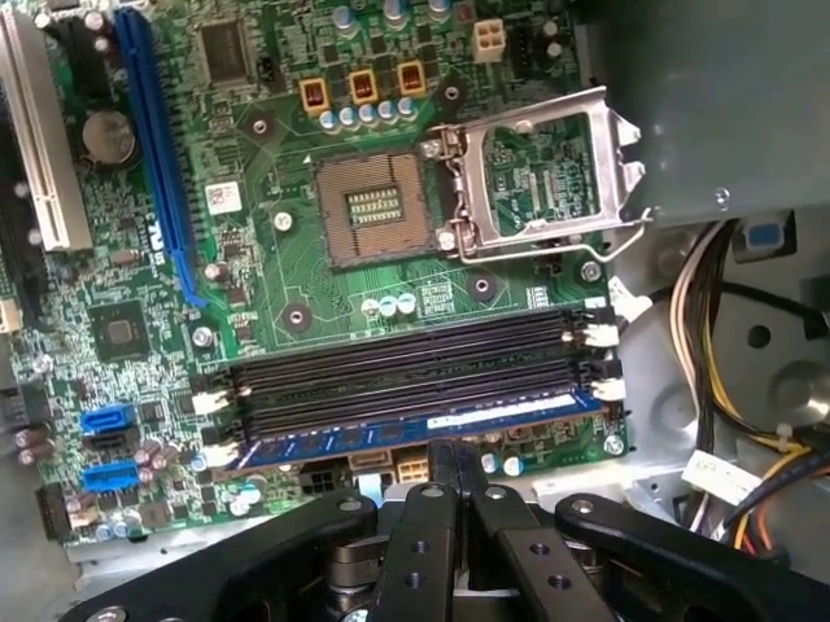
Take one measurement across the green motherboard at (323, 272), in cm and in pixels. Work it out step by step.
True size ≈ 22.0 cm
Opposite edges: (44, 272), (601, 272)
Size in pixels = 601 - 44 = 557 px
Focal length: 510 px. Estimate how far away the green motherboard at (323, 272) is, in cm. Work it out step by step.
Distance = focal length * true size / size in pixels = 510 * 22.0 / 557 = 20.1 cm
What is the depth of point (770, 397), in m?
0.22
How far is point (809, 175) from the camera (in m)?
0.10
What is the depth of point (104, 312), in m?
0.20
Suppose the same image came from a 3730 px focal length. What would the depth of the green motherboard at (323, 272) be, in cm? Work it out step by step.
Distance = focal length * true size / size in pixels = 3730 * 22.0 / 557 = 147.3 cm
